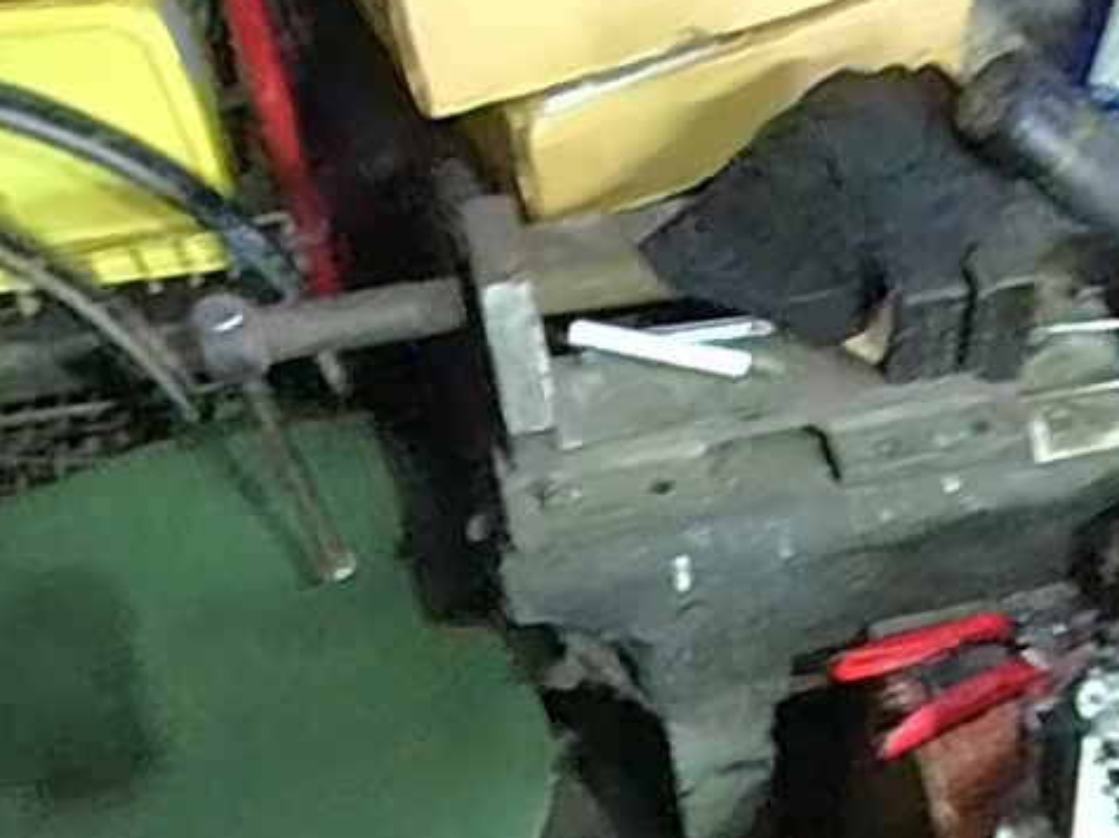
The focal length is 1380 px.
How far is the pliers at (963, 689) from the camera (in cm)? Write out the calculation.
Opposite edges: (860, 692), (1077, 598)
Physical span across the line of sight ≈ 11.9 cm
Span in the image = √((1077 − 860)² + (692 − 598)²) = 236 px
Distance from the camera = focal length × physical span ÷ span in the image = 1380 × 11.9 ÷ 236 = 69.6 cm
